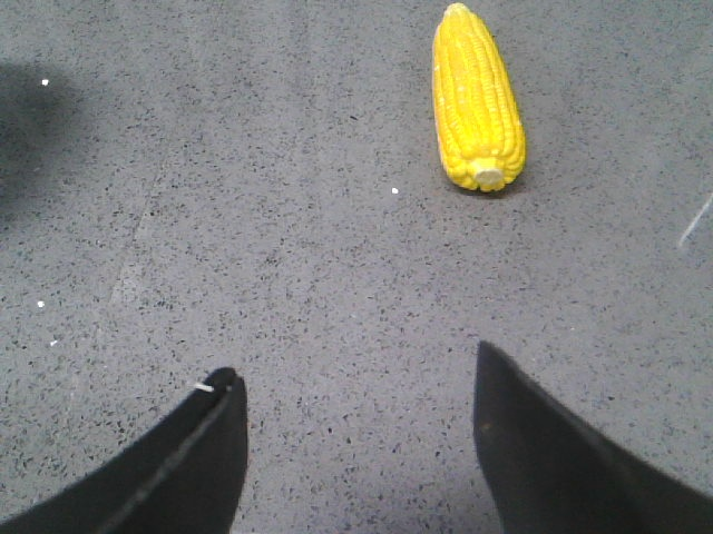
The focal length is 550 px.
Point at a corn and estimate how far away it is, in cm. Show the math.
Position in the image: (479, 127)
Endpoints: (434, 102), (511, 92)
Apparent size = √((511 − 434)² + (102 − 92)²) = 78 px
Real size ≈ 4.8 cm
Depth = focal length × real size ÷ apparent size = 550 × 4.8 ÷ 78 = 33.8 cm
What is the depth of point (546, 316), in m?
0.301
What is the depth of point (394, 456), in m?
0.257
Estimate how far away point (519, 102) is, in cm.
40.5
